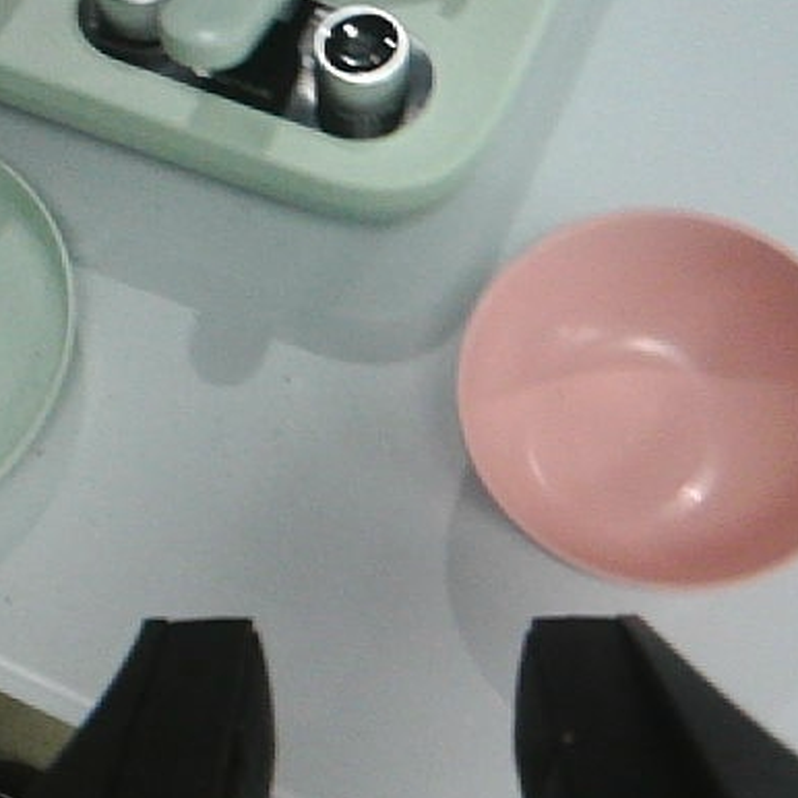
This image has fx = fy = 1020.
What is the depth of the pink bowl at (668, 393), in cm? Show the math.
True size ≈ 12.5 cm
Opposite edges: (667, 211), (667, 584)
Size in the image = 584 - 211 = 373 px
Distance from the camera = focal length * true size / size in the image = 1020 * 12.5 / 373 = 34.2 cm
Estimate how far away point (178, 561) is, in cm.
36.8
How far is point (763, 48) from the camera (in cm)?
44.3
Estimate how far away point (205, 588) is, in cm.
36.5
